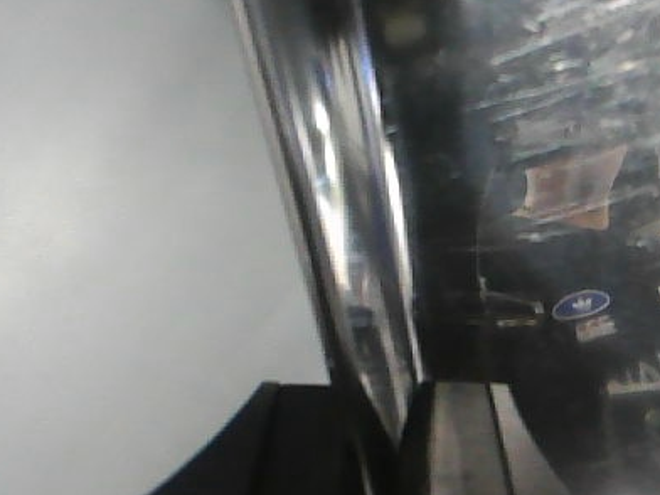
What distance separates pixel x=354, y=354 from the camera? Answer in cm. About 11.9 cm.
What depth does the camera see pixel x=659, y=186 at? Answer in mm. 163 mm from the camera.
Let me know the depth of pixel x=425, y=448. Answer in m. Looks like 0.095 m.
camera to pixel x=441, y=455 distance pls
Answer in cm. Maybe 9.3 cm.
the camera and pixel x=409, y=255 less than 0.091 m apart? No
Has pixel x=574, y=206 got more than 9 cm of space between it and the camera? Yes
